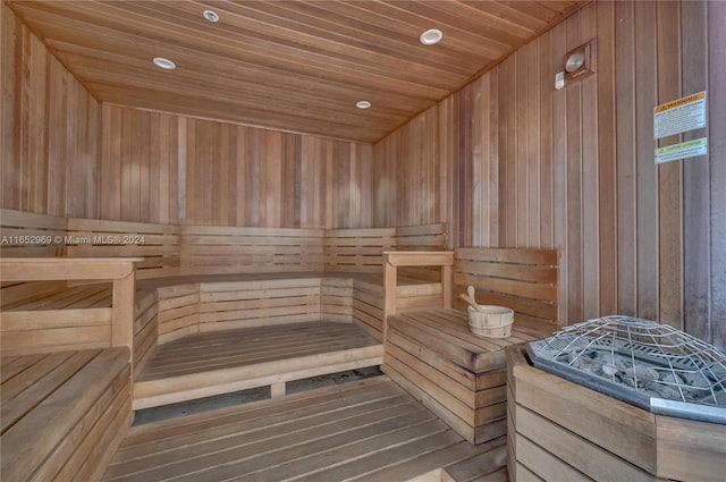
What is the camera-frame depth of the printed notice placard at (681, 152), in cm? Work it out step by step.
Opposite edges: (654, 157), (707, 145)
Real size across the line of sight ≈ 25.2 cm
Size in the image = √((707 − 654)² + (157 − 145)²) = 54 px
Focal length ≈ 300 px
Depth = focal length × real size ÷ size in the image = 300 × 25.2 ÷ 54 = 140.0 cm
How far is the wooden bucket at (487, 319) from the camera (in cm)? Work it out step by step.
Opposite edges: (468, 321), (514, 321)
Real size across the line of sight ≈ 27.5 cm
Size in the image = 514 − 468 = 46 px
Depth = focal length × real size ÷ size in the image = 300 × 27.5 ÷ 46 = 179.3 cm
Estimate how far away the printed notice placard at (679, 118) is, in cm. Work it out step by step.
Opposite edges: (653, 122), (706, 109)
Real size across the line of sight ≈ 25.3 cm
Size in the image = √((706 − 653)² + (122 − 109)²) = 55 px
Depth = focal length × real size ÷ size in the image = 300 × 25.3 ÷ 55 = 138.0 cm
